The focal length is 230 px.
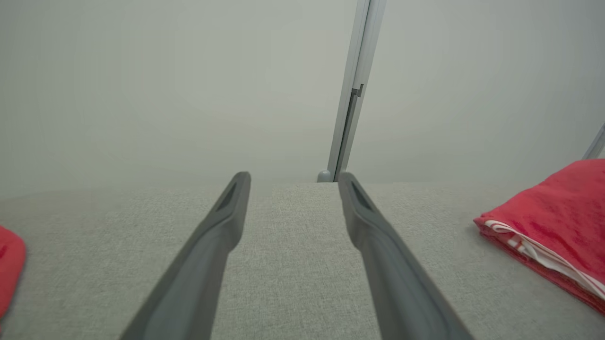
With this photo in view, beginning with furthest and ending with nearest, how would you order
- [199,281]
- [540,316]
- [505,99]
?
[505,99] → [540,316] → [199,281]

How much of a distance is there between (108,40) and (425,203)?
694mm

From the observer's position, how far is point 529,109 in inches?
29.04

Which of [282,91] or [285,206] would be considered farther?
[282,91]

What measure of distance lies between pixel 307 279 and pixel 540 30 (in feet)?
3.091

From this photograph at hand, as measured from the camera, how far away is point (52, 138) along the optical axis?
0.525 m

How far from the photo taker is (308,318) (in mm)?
181

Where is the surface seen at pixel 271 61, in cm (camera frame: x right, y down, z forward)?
(-7.2, -24.4, 54.5)

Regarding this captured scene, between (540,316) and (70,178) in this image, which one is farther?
(70,178)

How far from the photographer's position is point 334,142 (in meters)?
0.669

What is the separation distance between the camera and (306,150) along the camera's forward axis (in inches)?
26.08

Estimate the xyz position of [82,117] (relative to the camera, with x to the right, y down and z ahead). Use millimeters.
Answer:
(-512, -110, 520)

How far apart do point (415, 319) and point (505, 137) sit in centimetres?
99.8

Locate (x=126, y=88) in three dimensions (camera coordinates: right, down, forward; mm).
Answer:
(-397, -174, 512)

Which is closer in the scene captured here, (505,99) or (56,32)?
(56,32)

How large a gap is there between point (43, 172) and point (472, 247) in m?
0.910

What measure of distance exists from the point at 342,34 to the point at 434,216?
45.4 centimetres

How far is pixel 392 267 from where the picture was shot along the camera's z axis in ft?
0.200

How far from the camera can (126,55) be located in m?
0.486

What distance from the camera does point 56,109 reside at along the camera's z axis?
502 millimetres

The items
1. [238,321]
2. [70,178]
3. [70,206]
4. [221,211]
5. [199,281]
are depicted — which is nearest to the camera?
[199,281]

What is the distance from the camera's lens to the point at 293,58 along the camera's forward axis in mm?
551

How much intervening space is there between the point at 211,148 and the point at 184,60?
21.8 centimetres
